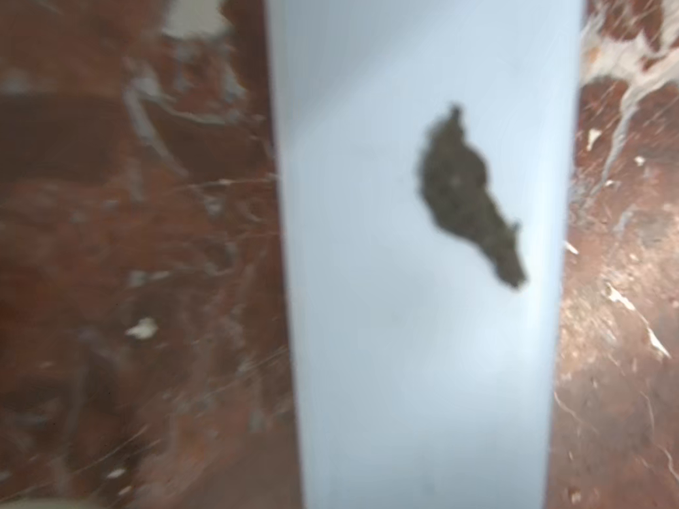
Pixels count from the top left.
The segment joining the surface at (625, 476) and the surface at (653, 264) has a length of 6.1 centimeters.
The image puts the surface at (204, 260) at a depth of 12.2 centimeters.
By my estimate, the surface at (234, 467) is 13.6 centimeters from the camera.
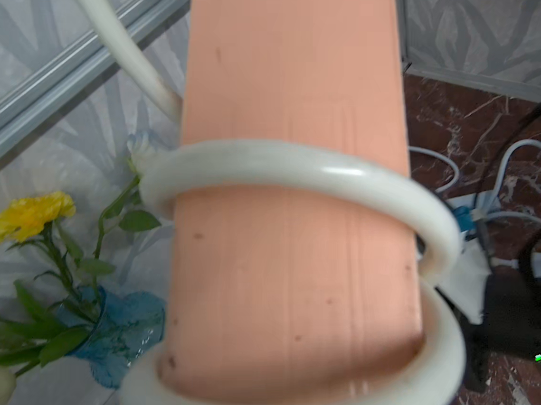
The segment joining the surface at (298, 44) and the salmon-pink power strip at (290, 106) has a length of 1.5 centimeters.
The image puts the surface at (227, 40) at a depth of 7.4 centimeters.
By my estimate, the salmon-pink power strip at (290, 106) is 6.9 centimeters from the camera.
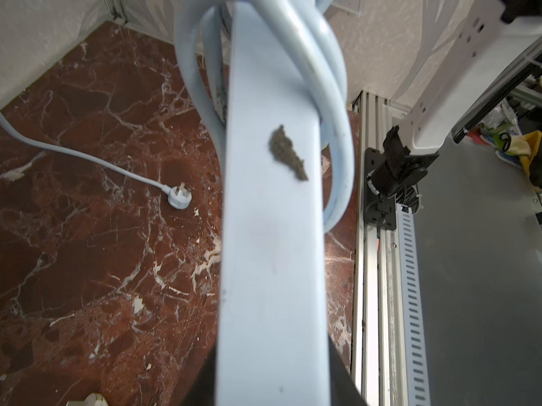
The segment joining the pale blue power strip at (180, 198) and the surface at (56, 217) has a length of 18.6 centimeters.
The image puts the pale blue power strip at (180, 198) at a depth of 40.6 centimeters.
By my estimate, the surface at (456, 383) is 37.4 centimeters from the camera.
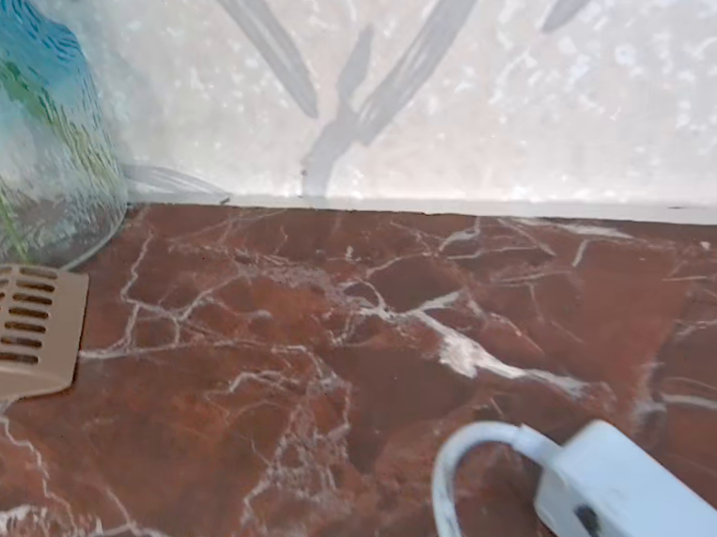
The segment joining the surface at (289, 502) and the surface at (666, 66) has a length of 29.2 centimeters.
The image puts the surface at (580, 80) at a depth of 39.2 centimeters.
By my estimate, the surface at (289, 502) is 28.0 centimeters from the camera.
